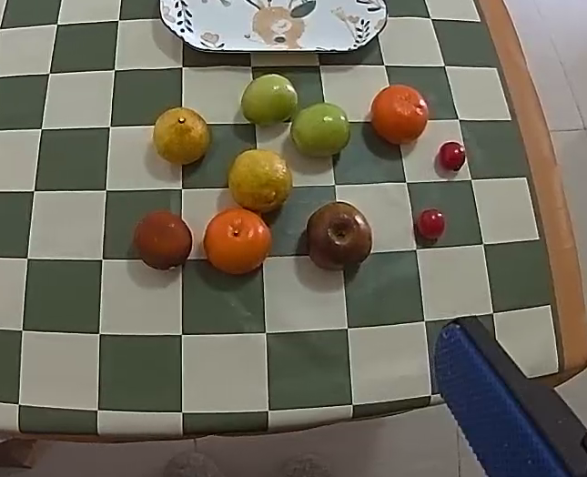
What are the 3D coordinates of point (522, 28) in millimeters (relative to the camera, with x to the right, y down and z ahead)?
(768, -643, 1615)

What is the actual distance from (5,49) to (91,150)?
0.192m

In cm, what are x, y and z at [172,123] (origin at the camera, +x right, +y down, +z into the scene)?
(-11.8, -11.3, 53.1)

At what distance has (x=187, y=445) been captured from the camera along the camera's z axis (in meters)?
1.140

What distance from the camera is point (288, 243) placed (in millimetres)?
555

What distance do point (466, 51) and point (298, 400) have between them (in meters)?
0.460

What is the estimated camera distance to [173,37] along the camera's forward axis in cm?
61.5

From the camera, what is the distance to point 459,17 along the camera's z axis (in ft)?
2.207

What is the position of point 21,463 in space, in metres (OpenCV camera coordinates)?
(-0.564, 0.514, 1.046)

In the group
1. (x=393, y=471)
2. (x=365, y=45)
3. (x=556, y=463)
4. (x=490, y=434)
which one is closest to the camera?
(x=556, y=463)

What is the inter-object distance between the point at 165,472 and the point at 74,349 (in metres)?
0.740

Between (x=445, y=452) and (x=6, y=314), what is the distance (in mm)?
1038

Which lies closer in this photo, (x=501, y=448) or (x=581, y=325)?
(x=501, y=448)

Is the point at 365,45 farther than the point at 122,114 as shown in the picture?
Yes

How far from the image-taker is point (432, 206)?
23.08 inches

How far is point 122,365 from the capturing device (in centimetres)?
50.0

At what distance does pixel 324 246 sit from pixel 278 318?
0.083 meters

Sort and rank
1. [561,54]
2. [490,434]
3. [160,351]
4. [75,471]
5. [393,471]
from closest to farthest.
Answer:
[490,434]
[160,351]
[75,471]
[393,471]
[561,54]

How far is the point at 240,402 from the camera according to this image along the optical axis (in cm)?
50.4

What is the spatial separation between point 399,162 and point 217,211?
0.669 ft

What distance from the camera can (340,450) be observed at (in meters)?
1.179

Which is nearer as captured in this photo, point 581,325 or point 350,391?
point 350,391

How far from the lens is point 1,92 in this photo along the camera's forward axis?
0.567 metres
